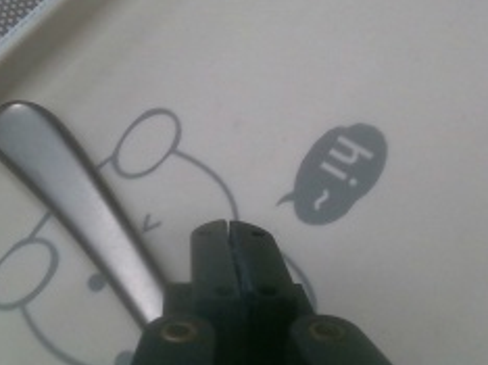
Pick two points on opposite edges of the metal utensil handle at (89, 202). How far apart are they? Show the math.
Actual span ≈ 1.4 cm
Endpoints: (65, 224), (108, 187)
Apparent span = √((108 − 65)² + (224 − 187)²) = 57 px
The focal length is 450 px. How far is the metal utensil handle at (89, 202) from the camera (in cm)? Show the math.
Depth = focal length × actual span ÷ apparent span = 450 × 1.4 ÷ 57 = 11.1 cm
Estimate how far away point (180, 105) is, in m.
0.124
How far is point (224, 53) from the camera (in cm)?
12.7
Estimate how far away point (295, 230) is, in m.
0.116
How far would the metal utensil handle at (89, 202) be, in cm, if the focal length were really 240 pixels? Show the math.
Depth = focal length × actual span ÷ apparent span = 240 × 1.4 ÷ 57 = 5.9 cm
